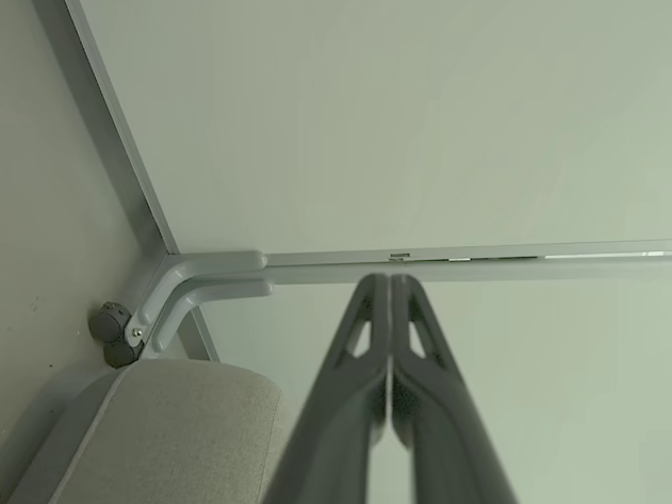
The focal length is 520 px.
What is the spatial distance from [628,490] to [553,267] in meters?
0.817

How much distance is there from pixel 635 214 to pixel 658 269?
13.4 centimetres

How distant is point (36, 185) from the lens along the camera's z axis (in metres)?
0.742

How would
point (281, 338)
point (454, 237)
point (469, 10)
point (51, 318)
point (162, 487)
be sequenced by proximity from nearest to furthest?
point (162, 487) → point (469, 10) → point (51, 318) → point (454, 237) → point (281, 338)

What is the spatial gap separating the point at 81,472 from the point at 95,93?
1.937ft

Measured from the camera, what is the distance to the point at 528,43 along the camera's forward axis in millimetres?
687

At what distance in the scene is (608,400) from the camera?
1.107 meters

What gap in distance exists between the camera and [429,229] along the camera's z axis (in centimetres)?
89.5

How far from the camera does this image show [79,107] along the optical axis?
32.99 inches

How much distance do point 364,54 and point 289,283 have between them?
458 millimetres

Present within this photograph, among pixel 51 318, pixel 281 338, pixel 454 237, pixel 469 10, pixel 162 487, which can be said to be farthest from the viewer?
pixel 281 338

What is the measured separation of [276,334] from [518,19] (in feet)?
2.414

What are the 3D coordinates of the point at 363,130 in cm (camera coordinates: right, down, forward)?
(4.4, -18.5, 79.6)

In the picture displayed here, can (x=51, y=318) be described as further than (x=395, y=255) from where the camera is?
No

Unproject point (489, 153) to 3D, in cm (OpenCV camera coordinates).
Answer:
(23.8, -15.2, 79.4)

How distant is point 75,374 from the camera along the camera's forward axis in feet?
2.627

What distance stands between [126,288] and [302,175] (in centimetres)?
37.5

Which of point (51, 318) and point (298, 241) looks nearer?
point (51, 318)

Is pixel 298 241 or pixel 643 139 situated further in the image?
pixel 298 241

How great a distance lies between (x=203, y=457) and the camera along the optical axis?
60.5 cm

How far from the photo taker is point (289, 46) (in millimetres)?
729

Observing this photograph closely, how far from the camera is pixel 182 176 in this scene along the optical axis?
882 millimetres

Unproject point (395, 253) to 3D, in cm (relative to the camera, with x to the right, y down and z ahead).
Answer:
(11.0, 0.2, 93.5)
